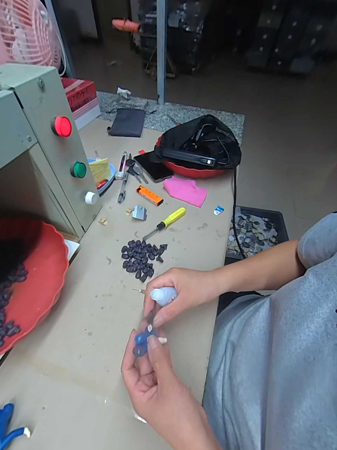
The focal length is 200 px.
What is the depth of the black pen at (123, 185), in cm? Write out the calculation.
Edge pixels: (128, 170), (119, 203)
Actual size across the view ~ 9.5 cm
Size in pixels = sqrt((128 - 119)**2 + (203 - 170)**2) = 34 px
Depth = focal length * actual size / size in pixels = 200 * 9.5 / 34 = 55.9 cm
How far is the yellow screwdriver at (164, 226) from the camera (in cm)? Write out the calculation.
Edge pixels: (142, 240), (185, 208)
Actual size across the view ~ 12.3 cm
Size in pixels = sqrt((185 - 142)**2 + (240 - 208)**2) = 54 px
Depth = focal length * actual size / size in pixels = 200 * 12.3 / 54 = 45.6 cm
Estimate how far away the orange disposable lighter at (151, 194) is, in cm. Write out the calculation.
Edge pixels: (137, 187), (161, 203)
Actual size across the view ~ 7.6 cm
Size in pixels = sqrt((161 - 137)**2 + (203 - 187)**2) = 29 px
Depth = focal length * actual size / size in pixels = 200 * 7.6 / 29 = 52.4 cm
